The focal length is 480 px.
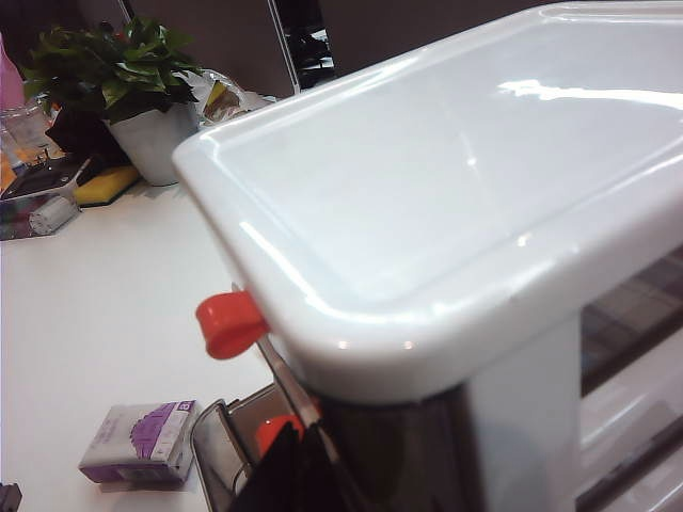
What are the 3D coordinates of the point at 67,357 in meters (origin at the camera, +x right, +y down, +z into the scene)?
(-0.291, 0.108, 0.507)

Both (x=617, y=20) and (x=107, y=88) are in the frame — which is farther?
(x=107, y=88)

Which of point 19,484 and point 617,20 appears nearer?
point 617,20

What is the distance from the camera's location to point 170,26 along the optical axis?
153.4cm

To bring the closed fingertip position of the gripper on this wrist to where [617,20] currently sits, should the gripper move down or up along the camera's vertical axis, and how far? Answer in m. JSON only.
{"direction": "up", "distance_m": 0.117}

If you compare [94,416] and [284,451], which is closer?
[284,451]

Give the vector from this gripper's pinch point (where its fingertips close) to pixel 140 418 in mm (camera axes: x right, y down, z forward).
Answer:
(-146, 85, 268)

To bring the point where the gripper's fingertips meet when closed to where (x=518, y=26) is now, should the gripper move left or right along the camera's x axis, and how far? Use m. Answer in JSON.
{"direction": "right", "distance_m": 0.072}

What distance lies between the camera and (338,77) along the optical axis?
2.899 ft

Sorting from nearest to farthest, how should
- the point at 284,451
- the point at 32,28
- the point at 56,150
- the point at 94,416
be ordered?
the point at 284,451, the point at 94,416, the point at 56,150, the point at 32,28

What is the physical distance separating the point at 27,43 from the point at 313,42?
2633 millimetres

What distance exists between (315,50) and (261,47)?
260mm

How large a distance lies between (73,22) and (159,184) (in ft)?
9.523

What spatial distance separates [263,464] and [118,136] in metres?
0.857

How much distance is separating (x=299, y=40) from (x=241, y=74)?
0.574 ft

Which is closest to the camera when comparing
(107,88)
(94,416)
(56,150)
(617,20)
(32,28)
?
(617,20)

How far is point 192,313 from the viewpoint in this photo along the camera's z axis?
0.522 m

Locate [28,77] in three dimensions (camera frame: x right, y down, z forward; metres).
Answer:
(-0.503, -0.279, 0.764)

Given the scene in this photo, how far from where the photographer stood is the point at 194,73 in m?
0.805

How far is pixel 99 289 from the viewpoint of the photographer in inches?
24.16

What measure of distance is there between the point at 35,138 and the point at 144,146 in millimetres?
592

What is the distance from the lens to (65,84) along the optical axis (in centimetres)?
76.1

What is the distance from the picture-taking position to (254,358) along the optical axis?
0.437 m

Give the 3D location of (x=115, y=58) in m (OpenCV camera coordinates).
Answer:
(-0.351, -0.297, 0.737)

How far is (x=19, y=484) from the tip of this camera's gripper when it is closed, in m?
0.404

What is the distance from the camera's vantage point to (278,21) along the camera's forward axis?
40.45 inches

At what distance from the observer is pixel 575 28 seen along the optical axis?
0.167 metres
